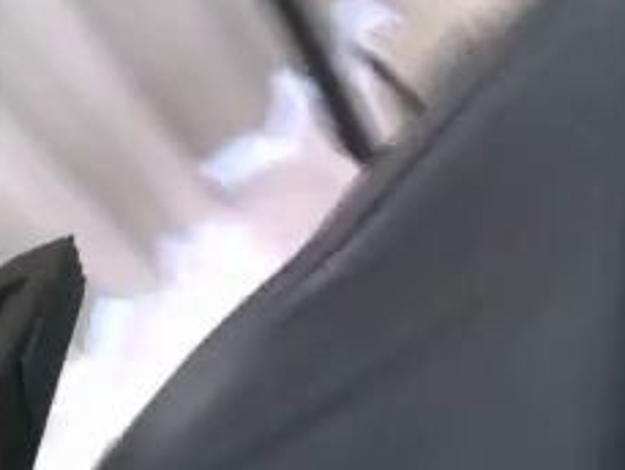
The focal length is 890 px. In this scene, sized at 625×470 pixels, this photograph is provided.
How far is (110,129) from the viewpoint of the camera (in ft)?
4.896

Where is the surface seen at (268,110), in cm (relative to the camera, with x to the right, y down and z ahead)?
(-8.3, -24.0, 177.2)

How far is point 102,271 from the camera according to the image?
5.163 feet

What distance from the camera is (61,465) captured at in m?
1.480

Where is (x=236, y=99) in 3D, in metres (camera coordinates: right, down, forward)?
(-0.141, -0.251, 1.699)

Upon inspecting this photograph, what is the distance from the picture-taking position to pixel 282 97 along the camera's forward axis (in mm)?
1798

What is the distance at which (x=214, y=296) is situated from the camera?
1588 millimetres

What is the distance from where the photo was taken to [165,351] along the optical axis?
1553 mm

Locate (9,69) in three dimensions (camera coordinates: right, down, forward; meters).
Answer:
(-0.439, -0.238, 1.326)

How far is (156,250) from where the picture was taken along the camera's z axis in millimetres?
1654

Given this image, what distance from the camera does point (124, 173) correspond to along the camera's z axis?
60.94 inches

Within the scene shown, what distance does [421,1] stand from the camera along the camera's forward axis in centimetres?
124.8
